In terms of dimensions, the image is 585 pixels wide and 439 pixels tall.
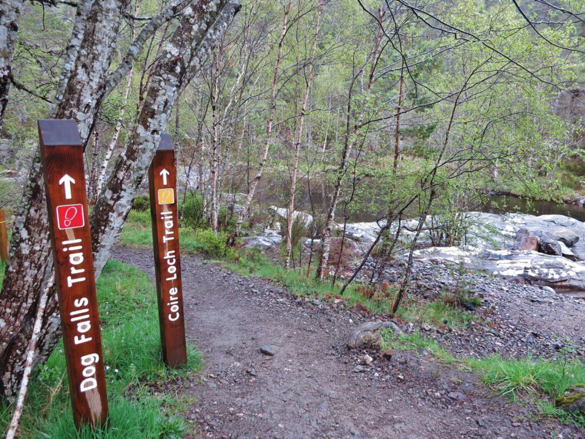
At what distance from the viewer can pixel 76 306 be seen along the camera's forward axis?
81.7 inches

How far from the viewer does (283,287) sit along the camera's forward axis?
6785 mm

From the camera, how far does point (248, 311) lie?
5598 mm

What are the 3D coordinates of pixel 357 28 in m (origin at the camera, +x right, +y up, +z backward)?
(1.69, 4.92, -8.70)

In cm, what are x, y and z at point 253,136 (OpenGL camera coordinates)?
(-141, 299, -1212)

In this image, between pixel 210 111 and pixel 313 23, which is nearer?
pixel 313 23

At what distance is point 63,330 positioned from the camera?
2064 mm

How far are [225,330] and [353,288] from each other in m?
3.22

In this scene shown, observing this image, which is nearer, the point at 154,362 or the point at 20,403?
the point at 20,403

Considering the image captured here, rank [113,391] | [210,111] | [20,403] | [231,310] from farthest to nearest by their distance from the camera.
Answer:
[210,111]
[231,310]
[113,391]
[20,403]

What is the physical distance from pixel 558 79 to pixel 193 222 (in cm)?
1086

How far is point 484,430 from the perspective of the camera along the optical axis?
9.60 feet

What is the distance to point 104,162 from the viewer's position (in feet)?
32.5

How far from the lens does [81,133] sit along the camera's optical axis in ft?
8.80

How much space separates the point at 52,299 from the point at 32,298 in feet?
0.58

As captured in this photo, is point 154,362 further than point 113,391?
Yes

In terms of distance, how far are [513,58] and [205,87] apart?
9.89 meters

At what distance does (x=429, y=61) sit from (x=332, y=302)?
5.46 meters

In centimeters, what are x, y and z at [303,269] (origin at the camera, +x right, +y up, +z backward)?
(26, -121, -818)

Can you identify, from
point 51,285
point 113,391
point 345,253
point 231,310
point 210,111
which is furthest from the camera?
point 210,111

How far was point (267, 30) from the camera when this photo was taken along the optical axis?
31.5ft

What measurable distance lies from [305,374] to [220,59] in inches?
335

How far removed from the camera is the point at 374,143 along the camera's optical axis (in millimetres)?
12367
